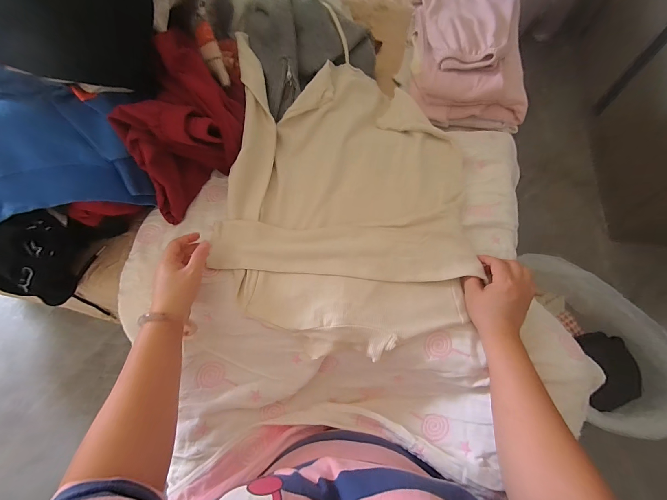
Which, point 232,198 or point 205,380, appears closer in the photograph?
point 205,380

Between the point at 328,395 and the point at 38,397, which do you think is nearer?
the point at 328,395

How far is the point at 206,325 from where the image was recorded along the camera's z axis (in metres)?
0.448

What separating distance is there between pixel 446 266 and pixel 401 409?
0.241 meters

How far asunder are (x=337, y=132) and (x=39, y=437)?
42.40 inches

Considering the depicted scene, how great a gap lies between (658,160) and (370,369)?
103.3 centimetres

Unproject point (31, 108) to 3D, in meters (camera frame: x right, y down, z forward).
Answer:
(-0.432, -0.201, 0.409)

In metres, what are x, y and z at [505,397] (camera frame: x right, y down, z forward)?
(0.204, 0.175, 0.341)

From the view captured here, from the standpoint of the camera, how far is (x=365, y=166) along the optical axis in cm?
53.5

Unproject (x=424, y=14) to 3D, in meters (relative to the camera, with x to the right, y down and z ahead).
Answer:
(0.200, -0.519, 0.631)

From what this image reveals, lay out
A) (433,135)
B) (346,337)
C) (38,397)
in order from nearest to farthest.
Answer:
(346,337), (433,135), (38,397)

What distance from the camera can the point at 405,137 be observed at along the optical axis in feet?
1.758

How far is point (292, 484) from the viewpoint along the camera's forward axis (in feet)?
0.850

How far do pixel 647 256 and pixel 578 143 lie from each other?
475 mm

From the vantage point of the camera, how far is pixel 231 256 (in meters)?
0.467

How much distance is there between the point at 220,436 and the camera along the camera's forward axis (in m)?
0.386

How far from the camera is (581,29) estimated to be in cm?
125.8

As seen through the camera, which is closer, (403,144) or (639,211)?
(403,144)

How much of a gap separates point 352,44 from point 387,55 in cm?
14.9

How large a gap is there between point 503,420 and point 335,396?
24.4cm

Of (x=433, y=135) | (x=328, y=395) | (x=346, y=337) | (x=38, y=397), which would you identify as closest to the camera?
(x=346, y=337)

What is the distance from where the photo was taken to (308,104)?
546 millimetres

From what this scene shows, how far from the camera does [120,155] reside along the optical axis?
446 millimetres
